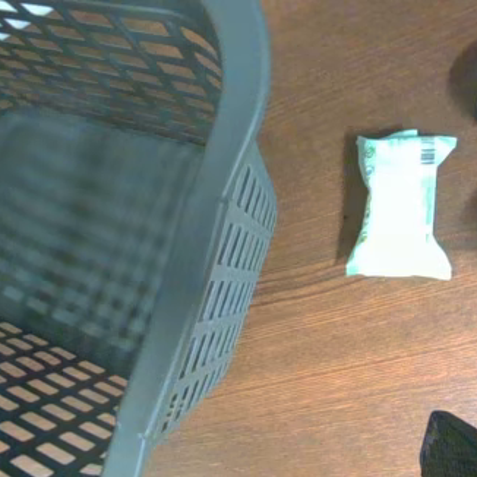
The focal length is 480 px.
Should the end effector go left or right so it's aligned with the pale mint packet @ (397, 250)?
For the pale mint packet @ (397, 250), it's right.
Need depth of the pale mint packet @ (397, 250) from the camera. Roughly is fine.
Around 391 mm.
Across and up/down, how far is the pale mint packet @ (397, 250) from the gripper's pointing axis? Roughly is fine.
The gripper should go 162 mm to the right and 83 mm down.
